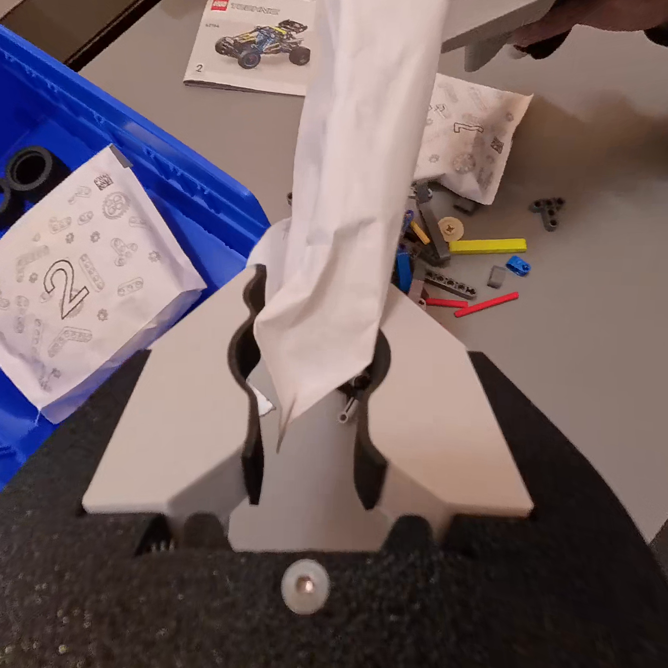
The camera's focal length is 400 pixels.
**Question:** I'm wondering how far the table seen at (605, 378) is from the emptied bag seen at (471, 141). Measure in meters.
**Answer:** Roughly 0.195 m

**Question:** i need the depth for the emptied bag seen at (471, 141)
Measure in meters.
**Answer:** Roughly 0.303 m

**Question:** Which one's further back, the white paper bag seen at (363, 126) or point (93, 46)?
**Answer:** Point (93, 46)

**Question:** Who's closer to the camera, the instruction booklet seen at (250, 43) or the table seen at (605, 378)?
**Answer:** The table

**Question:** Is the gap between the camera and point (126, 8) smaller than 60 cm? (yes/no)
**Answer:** Yes

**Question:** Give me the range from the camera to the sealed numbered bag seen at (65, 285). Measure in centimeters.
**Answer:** Roughly 25.4 cm

